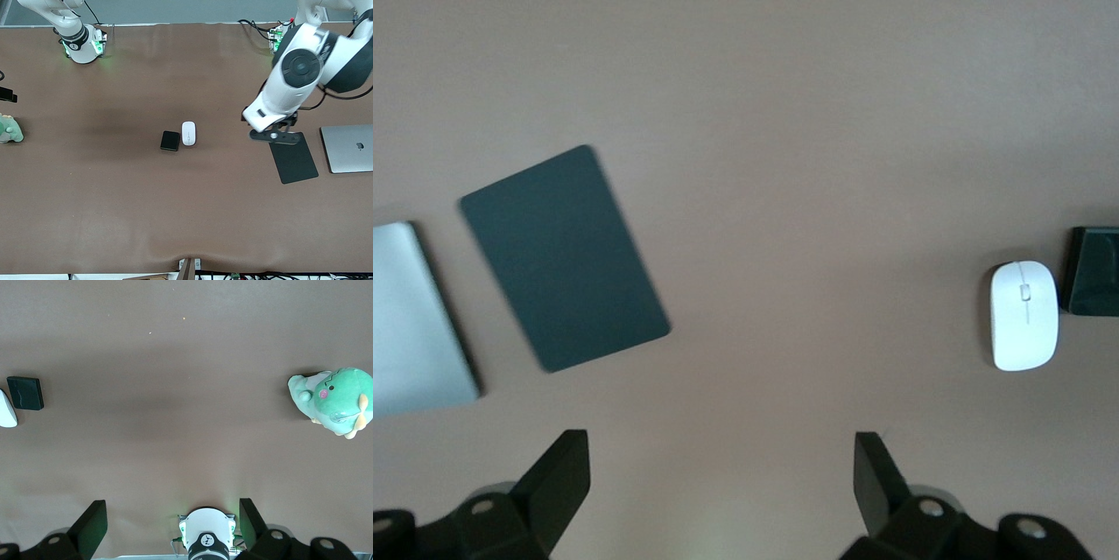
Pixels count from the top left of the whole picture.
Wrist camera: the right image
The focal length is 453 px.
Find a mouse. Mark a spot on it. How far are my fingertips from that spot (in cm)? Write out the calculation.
Where the fingertips would meet: pixel (721, 455), depth ≈ 16.4 cm
Mouse: pixel (1022, 314), depth ≈ 42.3 cm
Ahead = object depth − fingertip depth = 42.3 − 16.4 = 25.9 cm
Right of the fingertips ≈ 26.8 cm
Down from the fingertips ≈ -3.5 cm
Total distance = √(ahead² + right² + down²) = √(25.9² + 26.8² + (-3.5)²) = 37.4 cm
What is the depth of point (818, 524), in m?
0.534
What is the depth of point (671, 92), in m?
0.415
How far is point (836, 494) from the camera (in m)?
0.521
